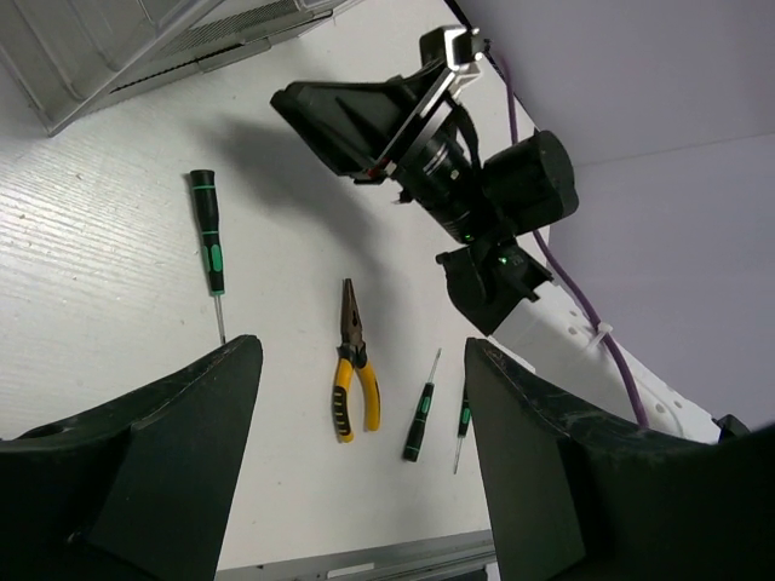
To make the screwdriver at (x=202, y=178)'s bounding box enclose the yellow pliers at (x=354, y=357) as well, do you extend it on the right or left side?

right

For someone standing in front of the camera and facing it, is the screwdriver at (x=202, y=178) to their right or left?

right

